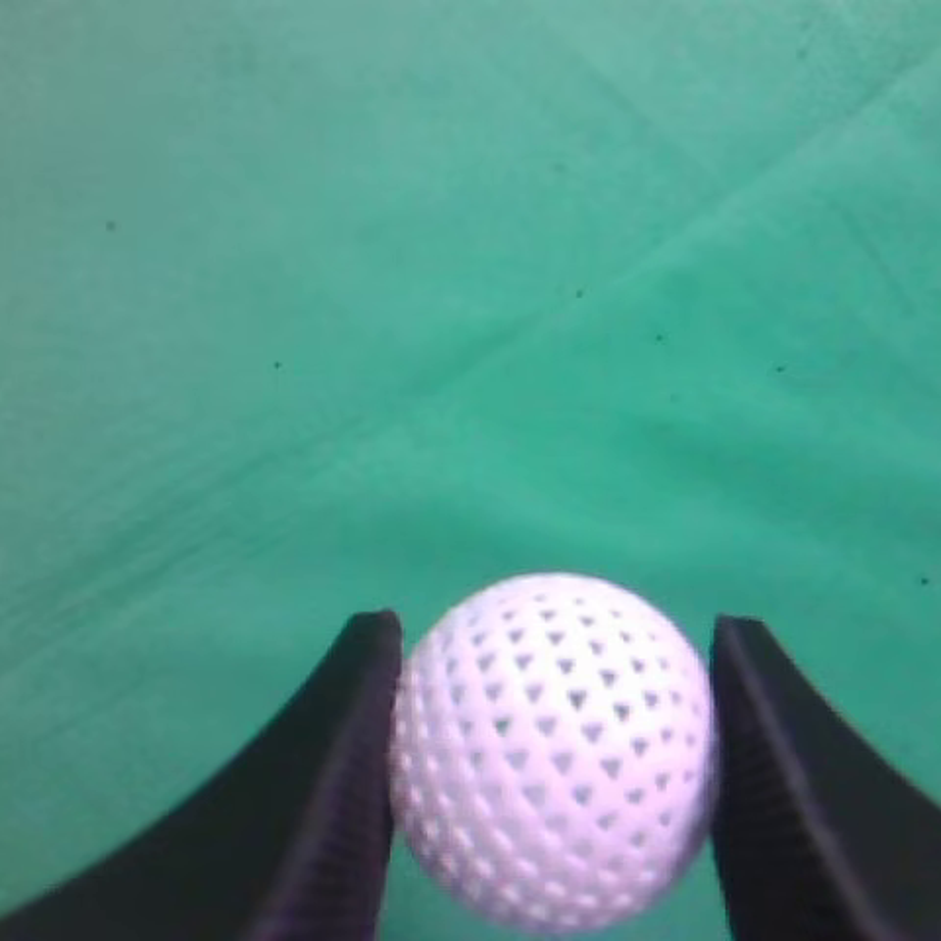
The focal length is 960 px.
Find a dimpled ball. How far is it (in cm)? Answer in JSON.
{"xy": [551, 753], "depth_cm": 9.4}
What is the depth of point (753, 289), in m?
0.232
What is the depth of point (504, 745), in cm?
9.5
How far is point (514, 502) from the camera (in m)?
0.229
